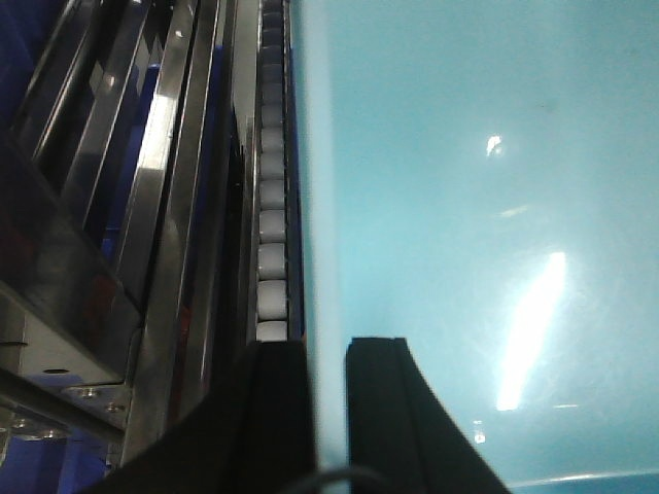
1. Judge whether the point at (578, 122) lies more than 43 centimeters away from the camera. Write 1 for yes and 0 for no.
0
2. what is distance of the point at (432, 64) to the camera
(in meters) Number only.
0.212
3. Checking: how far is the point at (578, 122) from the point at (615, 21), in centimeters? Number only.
3.9
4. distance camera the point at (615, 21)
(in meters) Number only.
0.193
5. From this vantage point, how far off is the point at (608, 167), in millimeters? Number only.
201
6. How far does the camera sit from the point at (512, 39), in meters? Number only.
0.204
